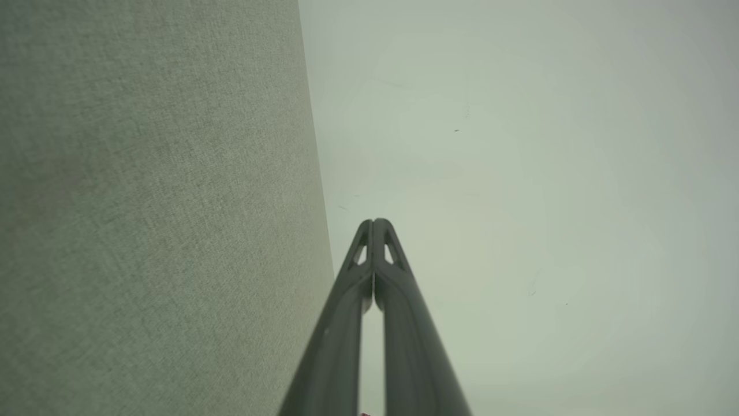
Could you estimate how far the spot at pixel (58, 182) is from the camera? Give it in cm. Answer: I'd say 10.8 centimeters.
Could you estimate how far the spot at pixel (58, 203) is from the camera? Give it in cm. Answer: I'd say 10.8 centimeters.
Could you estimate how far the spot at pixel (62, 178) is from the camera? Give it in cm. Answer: I'd say 10.9 centimeters.
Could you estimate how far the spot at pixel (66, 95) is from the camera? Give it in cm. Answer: I'd say 11.0 centimeters.
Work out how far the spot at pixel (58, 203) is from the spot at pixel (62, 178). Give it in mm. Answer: Just about 11 millimeters.
